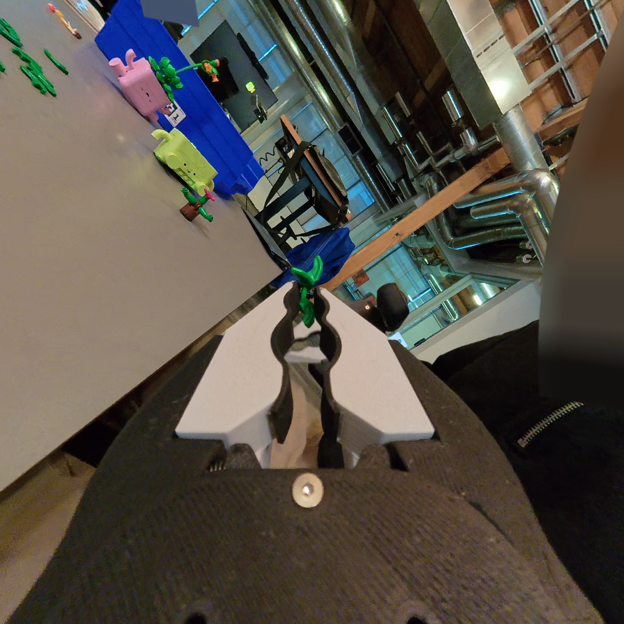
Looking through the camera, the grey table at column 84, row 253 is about 13.3 centimetres away.
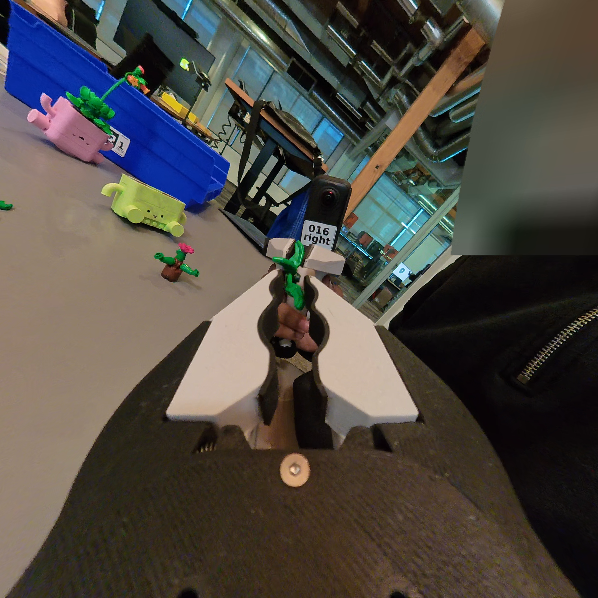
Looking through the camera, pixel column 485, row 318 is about 22.7 centimetres away.
